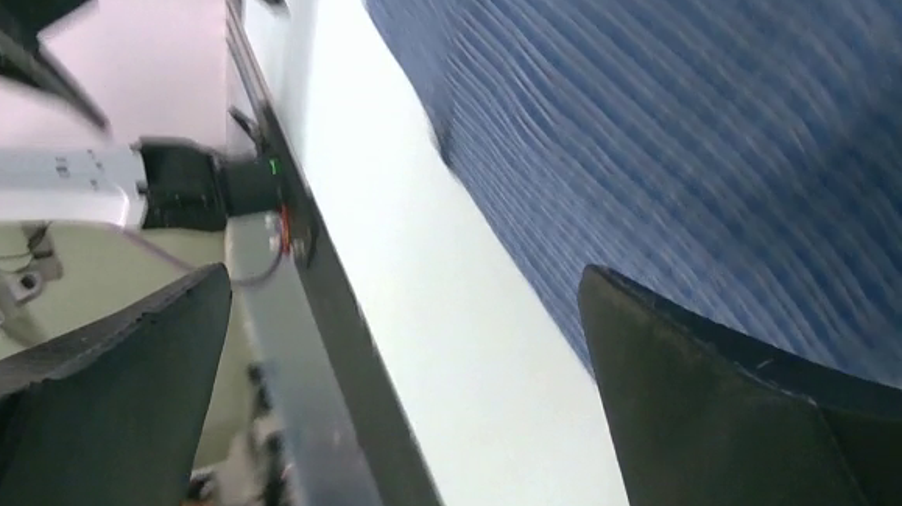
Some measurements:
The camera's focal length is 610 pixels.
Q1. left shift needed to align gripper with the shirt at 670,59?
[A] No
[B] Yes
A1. [A] No

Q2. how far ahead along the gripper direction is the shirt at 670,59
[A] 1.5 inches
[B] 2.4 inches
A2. [B] 2.4 inches

